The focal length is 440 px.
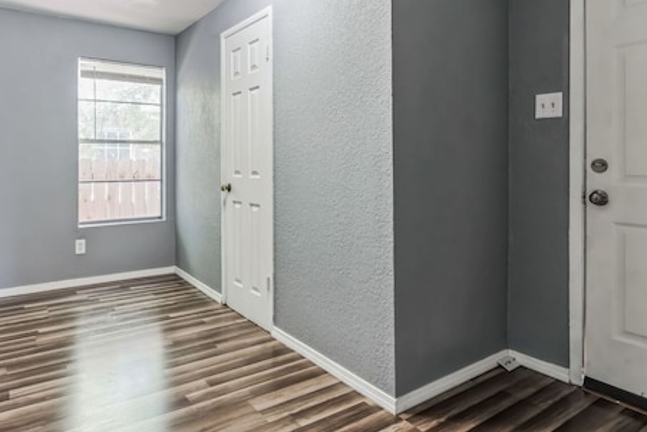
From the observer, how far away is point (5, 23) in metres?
3.25

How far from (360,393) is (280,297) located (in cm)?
80

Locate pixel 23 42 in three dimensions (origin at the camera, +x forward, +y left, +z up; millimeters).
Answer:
(3345, 2522, 1456)

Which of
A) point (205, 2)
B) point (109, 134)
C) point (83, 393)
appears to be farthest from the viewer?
point (109, 134)

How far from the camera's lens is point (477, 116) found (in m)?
2.38

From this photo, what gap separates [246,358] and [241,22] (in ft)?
7.43

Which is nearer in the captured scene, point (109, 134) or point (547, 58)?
point (547, 58)

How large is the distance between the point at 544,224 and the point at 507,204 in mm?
214

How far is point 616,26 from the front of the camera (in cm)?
215

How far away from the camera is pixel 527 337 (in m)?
2.60

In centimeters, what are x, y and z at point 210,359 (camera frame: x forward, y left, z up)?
(253, 66, -82)

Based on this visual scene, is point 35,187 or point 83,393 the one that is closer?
point 83,393

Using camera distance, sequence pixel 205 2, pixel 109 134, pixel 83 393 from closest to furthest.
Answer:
pixel 83 393
pixel 205 2
pixel 109 134

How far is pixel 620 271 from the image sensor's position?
2265 mm

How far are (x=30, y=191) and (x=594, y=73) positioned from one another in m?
4.05

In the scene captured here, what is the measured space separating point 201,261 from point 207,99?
4.62ft

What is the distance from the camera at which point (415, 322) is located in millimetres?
2171

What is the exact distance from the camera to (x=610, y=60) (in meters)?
2.18

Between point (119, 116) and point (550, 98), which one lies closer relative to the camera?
point (550, 98)

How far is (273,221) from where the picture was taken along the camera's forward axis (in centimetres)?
282

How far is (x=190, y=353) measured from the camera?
2.58 meters

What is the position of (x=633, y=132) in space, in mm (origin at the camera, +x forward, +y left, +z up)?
(2159, -1401, 389)

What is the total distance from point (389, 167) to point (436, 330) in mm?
854
